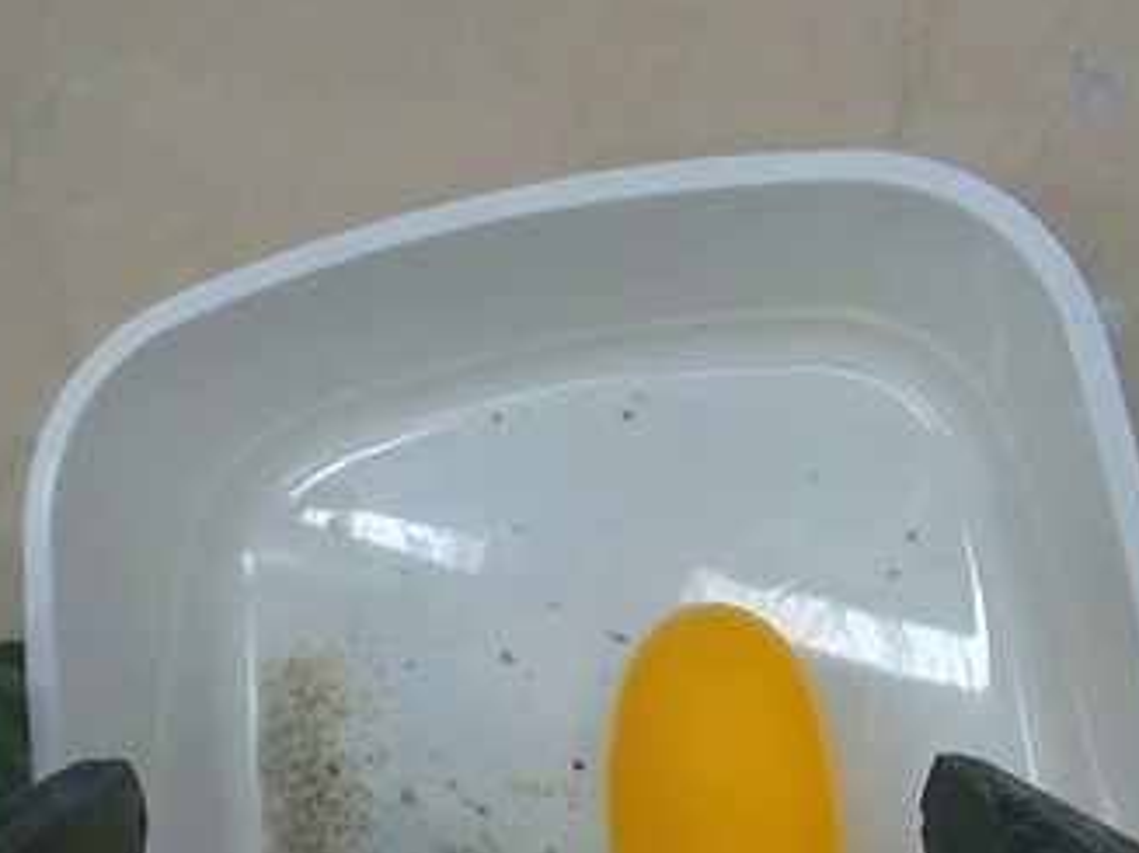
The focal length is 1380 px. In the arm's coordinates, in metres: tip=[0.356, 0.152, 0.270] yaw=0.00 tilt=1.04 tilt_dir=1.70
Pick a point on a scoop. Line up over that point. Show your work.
Scoop: pixel (715, 760)
Spot straight below the gripper: (703, 814)
Gap right in the image ≈ 0.003 m
Gap up in the image ≈ 0.013 m
Image right, in the arm's axes = (cos(yaw), sin(yaw)) = (cos(0.00), sin(0.00)) = (1.000, 0.000)
Image up, in the arm's axes = (-sin(yaw), cos(yaw)) = (0.000, 1.000)
Move = gap right × image right + gap up × image up = 0.003 × (1.000, 0.000) + 0.013 × (0.000, 1.000) = (0.003, 0.013) m
Goal = tip + move = (0.356, 0.152) + (0.003, 0.013) = (0.359, 0.165) m
Length of the move = √(0.003² + 0.013²) = 0.013 m
Lined up already (within 0.02 m)? 0.013 < 0.02, so yes
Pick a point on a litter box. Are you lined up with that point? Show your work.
Litter box: pixel (377, 489)
Spot straight below the gripper: (703, 814)
Gap right in the image ≈ -0.102 m
Gap up in the image ≈ 0.100 m
Image right, in the arm's axes = (cos(yaw), sin(yaw)) = (cos(0.00), sin(0.00)) = (1.000, 0.000)
Image up, in the arm's axes = (-sin(yaw), cos(yaw)) = (0.000, 1.000)
Move = gap right × image right + gap up × image up = -0.102 × (1.000, 0.000) + 0.100 × (0.000, 1.000) = (-0.102, 0.100) m
Goal = tip + move = (0.356, 0.152) + (-0.102, 0.100) = (0.254, 0.252) m
Length of the move = √((-0.102)² + 0.100²) = 0.143 m
Lined up (within 0.02 m)? 0.143 ≥ 0.02, so no
